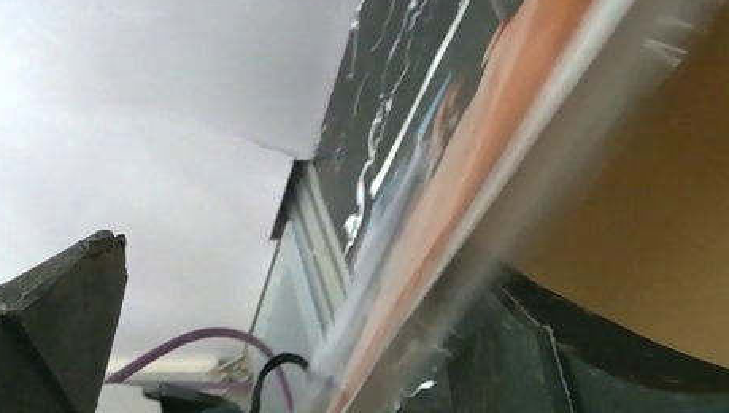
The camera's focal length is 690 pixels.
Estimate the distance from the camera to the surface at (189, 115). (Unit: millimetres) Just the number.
564
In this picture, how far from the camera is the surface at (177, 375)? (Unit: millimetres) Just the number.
706
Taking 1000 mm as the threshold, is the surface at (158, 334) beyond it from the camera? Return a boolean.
false
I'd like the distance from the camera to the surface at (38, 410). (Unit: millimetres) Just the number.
99
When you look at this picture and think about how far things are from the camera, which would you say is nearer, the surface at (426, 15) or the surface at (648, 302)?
surface at (648, 302)
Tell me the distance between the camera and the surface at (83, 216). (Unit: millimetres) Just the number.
594
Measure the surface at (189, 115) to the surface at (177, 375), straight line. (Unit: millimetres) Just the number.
291
